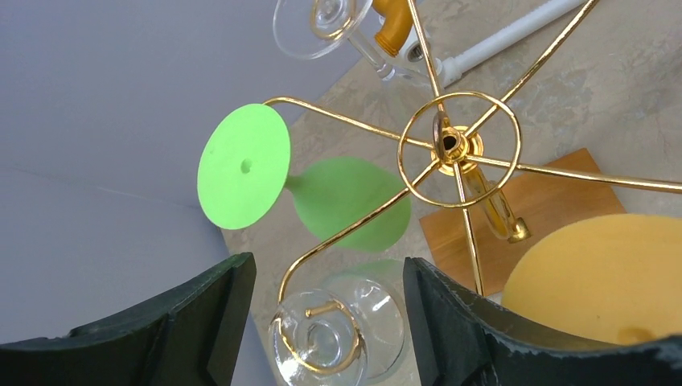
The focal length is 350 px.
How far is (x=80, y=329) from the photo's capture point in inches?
2.66

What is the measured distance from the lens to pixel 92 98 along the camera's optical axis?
1.496 feet

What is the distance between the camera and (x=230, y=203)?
20.1cm

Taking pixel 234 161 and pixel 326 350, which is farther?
pixel 234 161

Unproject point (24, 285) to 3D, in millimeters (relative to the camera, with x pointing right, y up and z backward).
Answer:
(-374, -107, -400)

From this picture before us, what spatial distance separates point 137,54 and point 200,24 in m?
0.089

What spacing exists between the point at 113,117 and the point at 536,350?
582mm

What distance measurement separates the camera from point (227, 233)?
0.677 meters

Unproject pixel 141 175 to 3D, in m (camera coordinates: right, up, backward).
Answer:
(-0.348, 0.032, -0.590)

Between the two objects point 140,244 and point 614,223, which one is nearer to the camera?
point 614,223

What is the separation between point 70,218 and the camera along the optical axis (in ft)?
1.616

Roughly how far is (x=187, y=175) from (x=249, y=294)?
1.862 feet

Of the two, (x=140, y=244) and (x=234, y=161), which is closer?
(x=234, y=161)

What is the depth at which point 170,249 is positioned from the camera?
0.596 metres

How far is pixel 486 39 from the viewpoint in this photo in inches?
18.43

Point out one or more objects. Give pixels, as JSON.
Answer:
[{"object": "yellow glass", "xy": [610, 273]}, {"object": "clear wine glass", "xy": [338, 326]}, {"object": "green glass", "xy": [264, 168]}]

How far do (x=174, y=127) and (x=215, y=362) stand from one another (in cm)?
52.9

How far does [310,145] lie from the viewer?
620 millimetres
